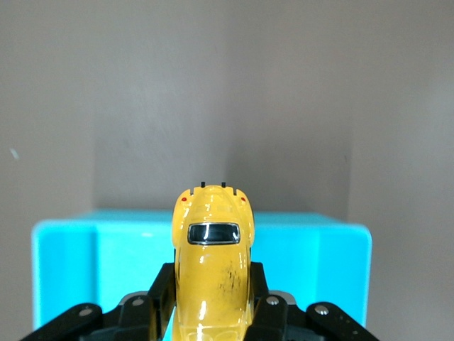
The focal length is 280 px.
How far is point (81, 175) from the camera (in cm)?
33.8
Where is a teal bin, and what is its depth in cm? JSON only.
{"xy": [96, 257], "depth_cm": 34.5}
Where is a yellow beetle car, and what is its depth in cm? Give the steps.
Location: (213, 218)
Endpoints: (174, 261), (250, 261)
Size in pixels = 250 - 174 = 76 px
True size ~ 4.0 cm
Depth = focal length * true size / size in pixels = 280 * 4.0 / 76 = 14.7 cm
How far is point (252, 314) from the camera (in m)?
0.13
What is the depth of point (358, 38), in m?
0.36
